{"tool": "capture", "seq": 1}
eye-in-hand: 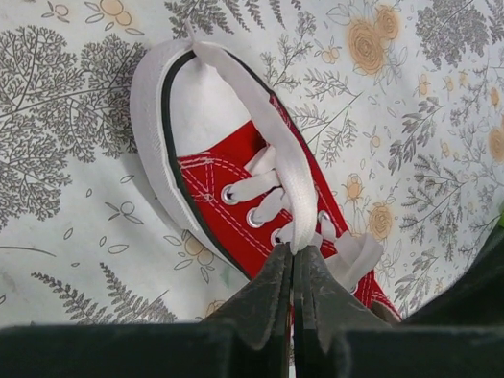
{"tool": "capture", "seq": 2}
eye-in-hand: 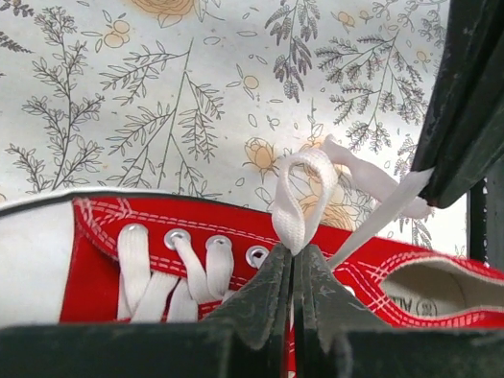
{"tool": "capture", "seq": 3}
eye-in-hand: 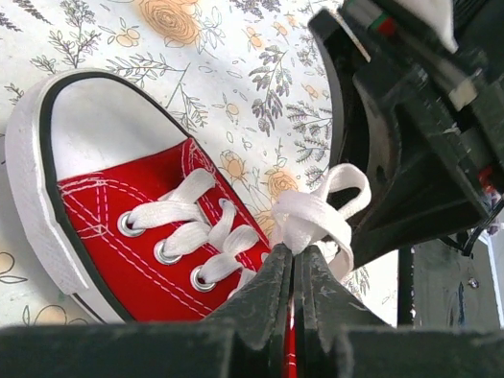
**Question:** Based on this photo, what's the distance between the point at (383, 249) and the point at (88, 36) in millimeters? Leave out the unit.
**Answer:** 203

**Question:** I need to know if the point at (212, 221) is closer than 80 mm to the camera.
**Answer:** Nope

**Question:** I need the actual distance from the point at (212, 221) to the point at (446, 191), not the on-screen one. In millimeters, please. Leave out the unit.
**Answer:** 102

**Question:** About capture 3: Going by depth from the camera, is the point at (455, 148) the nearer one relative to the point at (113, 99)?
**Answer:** Yep

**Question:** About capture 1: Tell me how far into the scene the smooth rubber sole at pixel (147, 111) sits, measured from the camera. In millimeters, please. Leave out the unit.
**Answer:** 194

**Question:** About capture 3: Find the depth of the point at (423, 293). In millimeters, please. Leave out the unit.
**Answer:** 311

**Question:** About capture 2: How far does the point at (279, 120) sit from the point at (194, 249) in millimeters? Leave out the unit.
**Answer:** 113

